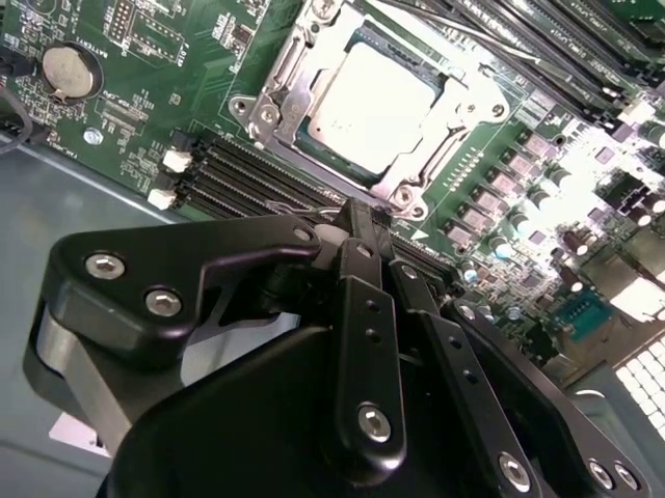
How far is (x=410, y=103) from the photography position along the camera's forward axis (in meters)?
0.166

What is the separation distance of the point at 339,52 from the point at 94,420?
144 mm

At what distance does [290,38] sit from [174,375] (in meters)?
0.134

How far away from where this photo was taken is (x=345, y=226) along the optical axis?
144 mm

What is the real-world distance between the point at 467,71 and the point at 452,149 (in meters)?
0.032

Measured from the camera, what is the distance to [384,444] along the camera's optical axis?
61 mm

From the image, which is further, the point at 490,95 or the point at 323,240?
the point at 490,95

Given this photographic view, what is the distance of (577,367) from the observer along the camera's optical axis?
21.1 cm

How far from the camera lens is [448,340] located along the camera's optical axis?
0.308 feet

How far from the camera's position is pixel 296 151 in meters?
0.181

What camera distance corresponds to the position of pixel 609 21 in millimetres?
153

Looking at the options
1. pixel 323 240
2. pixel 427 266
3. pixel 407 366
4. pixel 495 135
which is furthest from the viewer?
pixel 427 266

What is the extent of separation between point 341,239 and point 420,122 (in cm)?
7.1

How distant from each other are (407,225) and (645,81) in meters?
0.107

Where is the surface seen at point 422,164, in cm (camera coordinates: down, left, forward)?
(-3.6, -4.0, 18.0)

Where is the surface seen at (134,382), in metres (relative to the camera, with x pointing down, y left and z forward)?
(0.022, 0.032, 0.067)

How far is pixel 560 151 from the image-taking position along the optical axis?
181 mm

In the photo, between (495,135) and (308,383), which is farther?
(495,135)

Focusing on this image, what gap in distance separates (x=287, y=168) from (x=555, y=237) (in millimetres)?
135

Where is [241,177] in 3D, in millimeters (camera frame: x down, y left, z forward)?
(-32, 41, 190)

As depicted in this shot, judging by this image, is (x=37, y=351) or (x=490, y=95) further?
(x=490, y=95)

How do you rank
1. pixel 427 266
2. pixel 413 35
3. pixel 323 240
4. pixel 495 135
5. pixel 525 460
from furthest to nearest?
pixel 427 266 → pixel 495 135 → pixel 413 35 → pixel 323 240 → pixel 525 460

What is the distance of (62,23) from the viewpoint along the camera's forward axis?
0.532 feet
